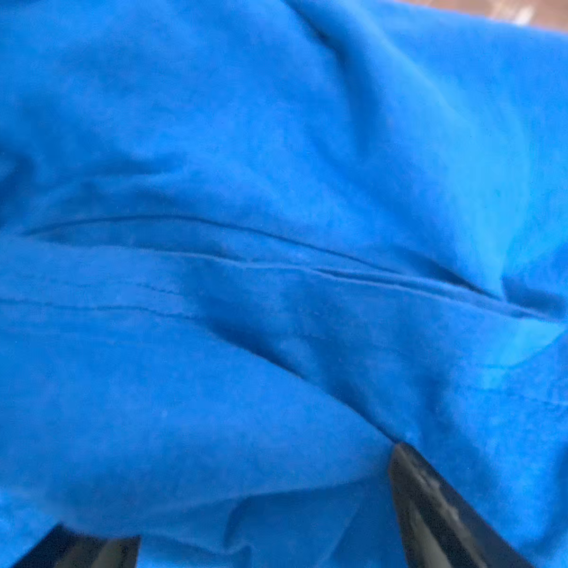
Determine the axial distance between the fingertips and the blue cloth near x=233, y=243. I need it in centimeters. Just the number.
2.7
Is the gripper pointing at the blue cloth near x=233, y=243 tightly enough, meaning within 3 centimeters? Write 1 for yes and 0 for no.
0
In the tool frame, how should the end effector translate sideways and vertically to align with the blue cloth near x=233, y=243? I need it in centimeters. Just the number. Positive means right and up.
(-1.0, 5.5)
